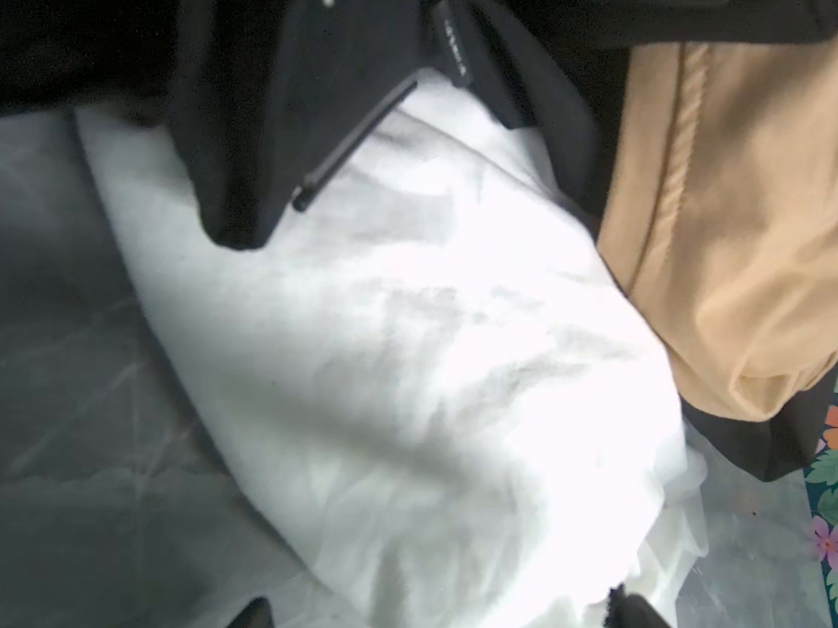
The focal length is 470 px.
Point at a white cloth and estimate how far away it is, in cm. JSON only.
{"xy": [425, 374], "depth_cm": 10.7}
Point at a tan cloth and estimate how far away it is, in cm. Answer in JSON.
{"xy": [767, 210], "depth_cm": 12.5}
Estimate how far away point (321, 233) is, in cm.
9.9
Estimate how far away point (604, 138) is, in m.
0.14
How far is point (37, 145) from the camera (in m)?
0.10
